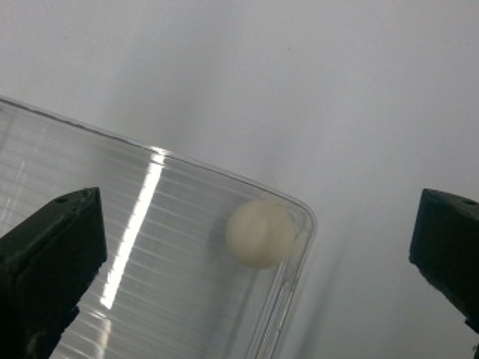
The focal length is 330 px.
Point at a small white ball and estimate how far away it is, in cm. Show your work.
Location: (259, 231)
Edge pixels: (226, 234), (295, 234)
Size in pixels = 295 - 226 = 69 px
True size: about 4.7 cm
Distance from the camera = focal length * true size / size in pixels = 330 * 4.7 / 69 = 22.5 cm
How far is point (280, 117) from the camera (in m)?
0.227
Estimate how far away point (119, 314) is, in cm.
23.1
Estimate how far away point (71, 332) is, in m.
0.234
